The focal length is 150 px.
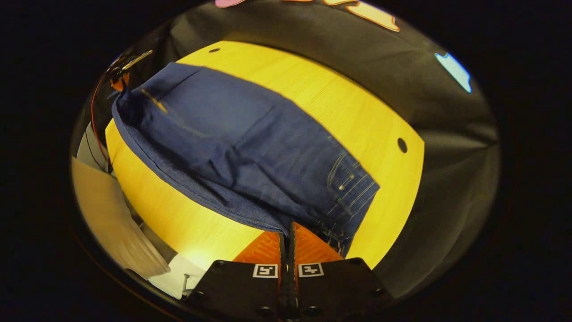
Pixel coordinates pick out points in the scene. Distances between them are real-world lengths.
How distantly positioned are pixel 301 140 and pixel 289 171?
77mm

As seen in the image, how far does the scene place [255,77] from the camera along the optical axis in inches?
12.00

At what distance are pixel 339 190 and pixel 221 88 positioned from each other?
1.227 ft

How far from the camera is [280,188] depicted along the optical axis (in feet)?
0.813

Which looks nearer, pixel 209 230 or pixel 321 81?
pixel 209 230

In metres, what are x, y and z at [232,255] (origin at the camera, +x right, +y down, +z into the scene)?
(-0.104, 0.196, 0.210)

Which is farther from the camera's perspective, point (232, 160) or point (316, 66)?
point (316, 66)

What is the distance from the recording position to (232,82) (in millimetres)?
289

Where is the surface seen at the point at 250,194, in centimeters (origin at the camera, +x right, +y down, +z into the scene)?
(-6.1, 5.9, 23.6)

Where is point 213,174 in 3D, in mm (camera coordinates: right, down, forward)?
(-131, 20, 237)

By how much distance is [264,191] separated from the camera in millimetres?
242

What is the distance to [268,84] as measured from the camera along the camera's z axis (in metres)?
0.305

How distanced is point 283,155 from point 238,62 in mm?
363

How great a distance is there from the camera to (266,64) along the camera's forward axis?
0.323 metres

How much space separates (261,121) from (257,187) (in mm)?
145

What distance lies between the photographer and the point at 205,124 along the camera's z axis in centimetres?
25.4

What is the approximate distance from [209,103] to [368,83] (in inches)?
17.20

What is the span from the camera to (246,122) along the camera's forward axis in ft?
0.875

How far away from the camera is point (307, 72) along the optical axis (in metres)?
0.333

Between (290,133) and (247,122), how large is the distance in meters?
0.089
